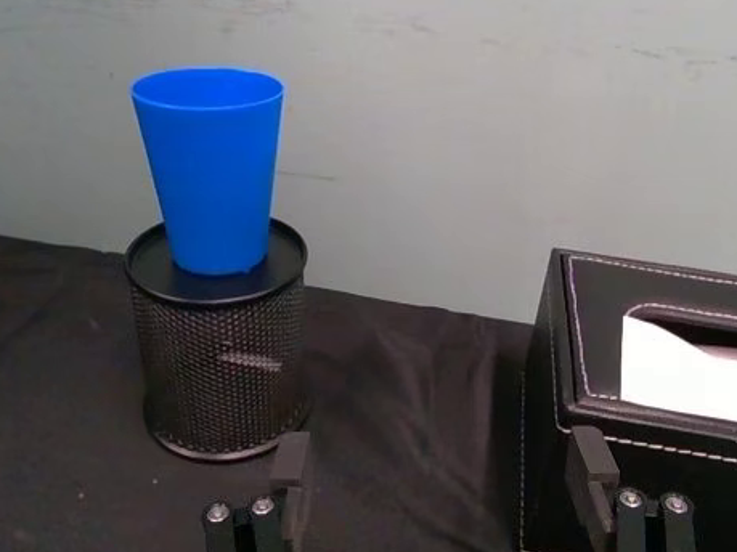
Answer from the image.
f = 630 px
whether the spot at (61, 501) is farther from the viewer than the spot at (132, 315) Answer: No.
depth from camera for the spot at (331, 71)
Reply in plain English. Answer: Depth: 68.1 centimetres.
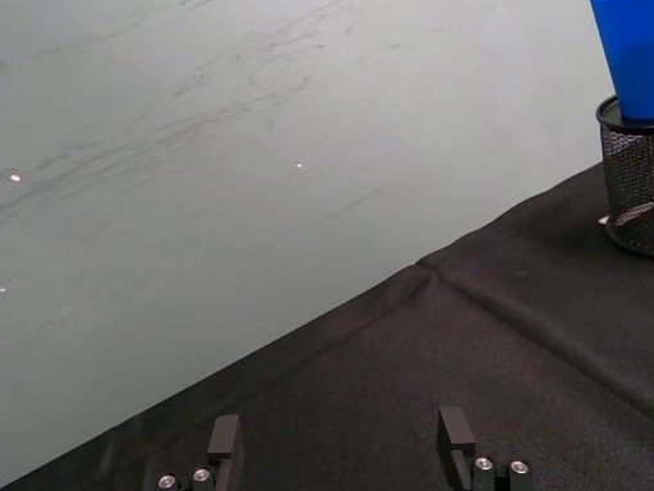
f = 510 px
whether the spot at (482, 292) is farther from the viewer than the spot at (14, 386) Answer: No.
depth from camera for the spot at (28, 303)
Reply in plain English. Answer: Depth: 64.2 centimetres.
